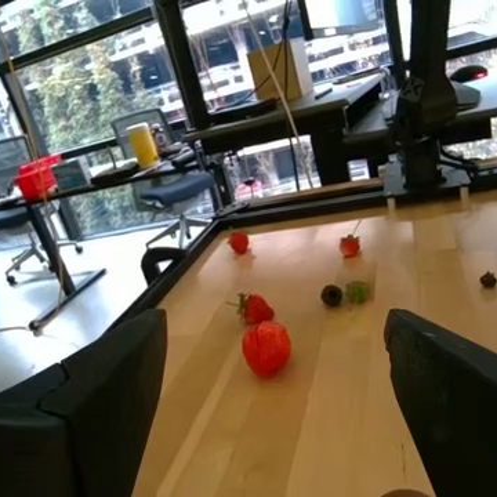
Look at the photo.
[INFO] end effector lateral offset to the dark berry at pixel (332,294): right by 3.7 inches
[INFO] the dark berry at pixel (332,294) approach depth from fingertips: 14.2 inches
[INFO] the big strawberry at pixel (254,309) forward distance from tips along the approach axis: 13.7 inches
